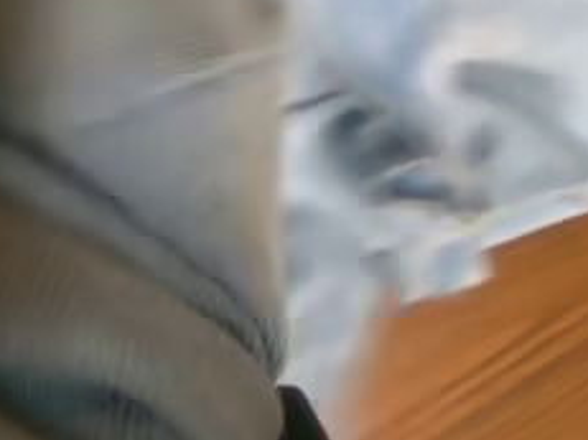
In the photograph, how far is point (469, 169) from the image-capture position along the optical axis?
0.231m

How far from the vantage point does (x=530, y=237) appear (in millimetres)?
289

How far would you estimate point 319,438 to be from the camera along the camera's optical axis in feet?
0.261

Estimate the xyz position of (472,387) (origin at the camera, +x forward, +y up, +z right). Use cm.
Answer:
(31.6, -6.0, 6.4)

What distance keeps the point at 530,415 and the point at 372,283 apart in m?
0.140

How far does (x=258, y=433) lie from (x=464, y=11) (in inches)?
6.15

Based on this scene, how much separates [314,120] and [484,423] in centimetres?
17.2

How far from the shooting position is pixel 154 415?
7.6 cm

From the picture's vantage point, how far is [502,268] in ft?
0.953

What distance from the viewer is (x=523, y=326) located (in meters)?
0.311

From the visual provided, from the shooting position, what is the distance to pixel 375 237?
0.226 m

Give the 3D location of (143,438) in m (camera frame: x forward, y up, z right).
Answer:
(0.074, -0.019, -0.013)

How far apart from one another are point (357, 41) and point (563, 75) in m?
0.067

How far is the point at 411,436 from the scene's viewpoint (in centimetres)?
31.5

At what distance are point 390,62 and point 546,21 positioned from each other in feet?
0.152

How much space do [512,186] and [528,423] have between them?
0.137 meters

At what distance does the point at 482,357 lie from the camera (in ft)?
1.016

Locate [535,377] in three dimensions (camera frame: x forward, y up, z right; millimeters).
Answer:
(329, -59, 91)
